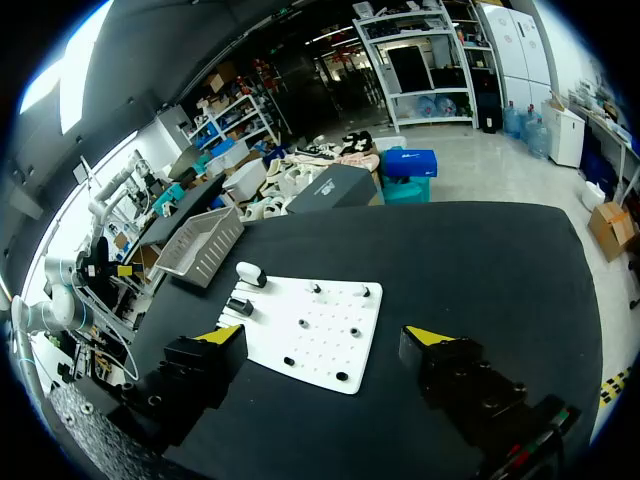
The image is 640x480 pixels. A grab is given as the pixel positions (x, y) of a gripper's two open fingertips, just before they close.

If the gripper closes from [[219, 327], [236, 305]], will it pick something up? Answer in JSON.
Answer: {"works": false, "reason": "finger_hits_object"}

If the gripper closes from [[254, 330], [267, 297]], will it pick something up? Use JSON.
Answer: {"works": false, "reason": "slips"}

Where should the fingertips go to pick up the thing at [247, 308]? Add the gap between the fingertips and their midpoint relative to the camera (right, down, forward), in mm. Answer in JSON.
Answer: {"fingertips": [[229, 310], [260, 307]], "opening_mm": 82, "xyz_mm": [-148, 107, 356]}

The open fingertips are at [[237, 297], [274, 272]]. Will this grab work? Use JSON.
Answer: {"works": false, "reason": "slips"}

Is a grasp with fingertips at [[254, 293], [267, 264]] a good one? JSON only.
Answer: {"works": true}

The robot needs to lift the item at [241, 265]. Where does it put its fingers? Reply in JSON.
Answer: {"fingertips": [[246, 288], [261, 265]]}

